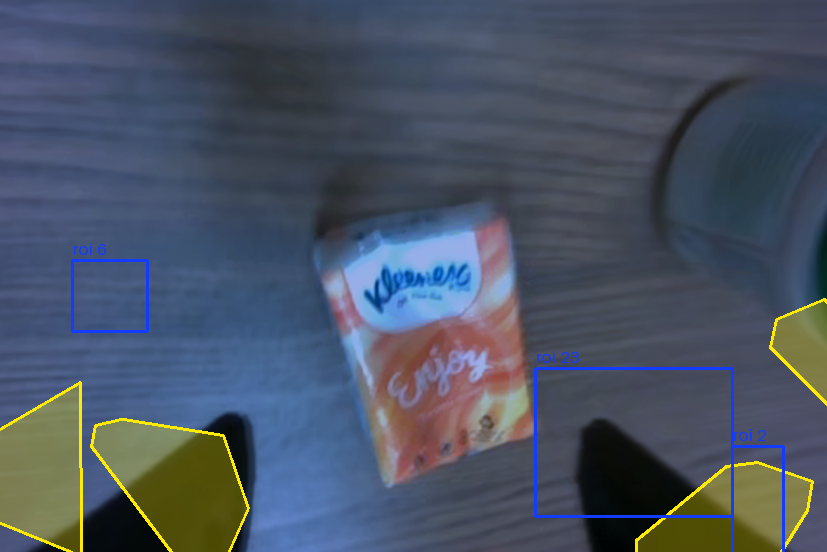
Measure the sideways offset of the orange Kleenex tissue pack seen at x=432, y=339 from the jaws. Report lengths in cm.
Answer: right: 0.3
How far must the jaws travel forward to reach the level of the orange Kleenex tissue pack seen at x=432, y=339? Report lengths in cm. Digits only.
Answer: 5.7
